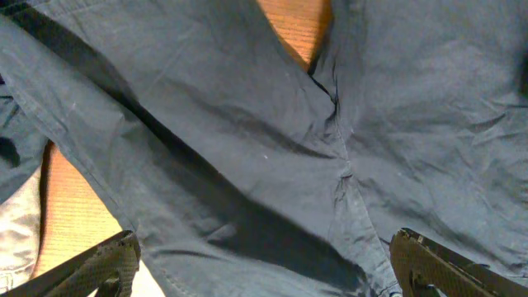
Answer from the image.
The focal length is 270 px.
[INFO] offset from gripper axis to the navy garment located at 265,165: left: 0.001 meters and down: 0.074 meters
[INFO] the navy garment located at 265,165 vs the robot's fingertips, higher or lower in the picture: higher
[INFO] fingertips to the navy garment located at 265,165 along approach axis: 0.186 meters
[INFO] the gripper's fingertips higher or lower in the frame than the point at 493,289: higher
